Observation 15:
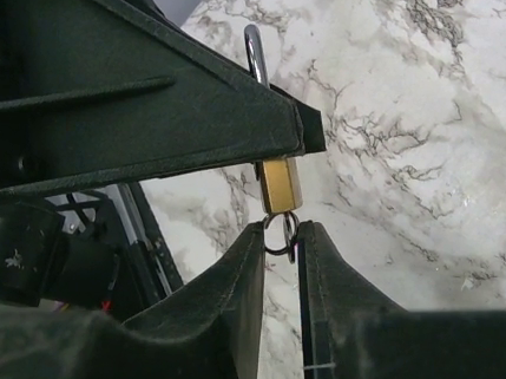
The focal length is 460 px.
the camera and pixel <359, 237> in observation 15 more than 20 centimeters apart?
yes
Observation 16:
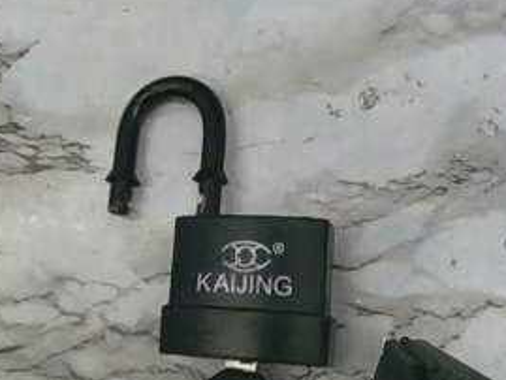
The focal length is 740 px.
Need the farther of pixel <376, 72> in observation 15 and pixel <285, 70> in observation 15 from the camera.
pixel <285, 70> in observation 15
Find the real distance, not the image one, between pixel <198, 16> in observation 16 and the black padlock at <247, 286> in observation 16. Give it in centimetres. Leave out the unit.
10.8
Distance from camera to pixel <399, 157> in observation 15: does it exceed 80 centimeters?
no
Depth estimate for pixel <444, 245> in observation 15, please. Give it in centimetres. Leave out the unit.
27.2
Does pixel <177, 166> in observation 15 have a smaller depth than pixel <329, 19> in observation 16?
yes
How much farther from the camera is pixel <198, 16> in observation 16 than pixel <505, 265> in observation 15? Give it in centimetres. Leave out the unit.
3.8
